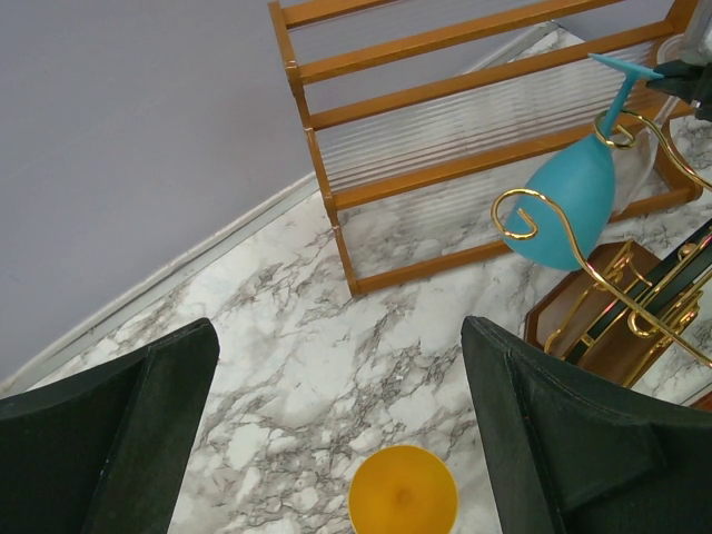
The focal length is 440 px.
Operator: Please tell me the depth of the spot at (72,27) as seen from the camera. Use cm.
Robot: 38.1 centimeters
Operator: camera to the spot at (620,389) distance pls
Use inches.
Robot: 3.4 inches
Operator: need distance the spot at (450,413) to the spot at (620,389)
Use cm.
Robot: 45.5 centimeters
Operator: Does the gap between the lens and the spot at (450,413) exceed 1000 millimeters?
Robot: no
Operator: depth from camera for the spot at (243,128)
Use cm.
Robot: 56.9 centimeters
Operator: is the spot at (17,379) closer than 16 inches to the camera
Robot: no
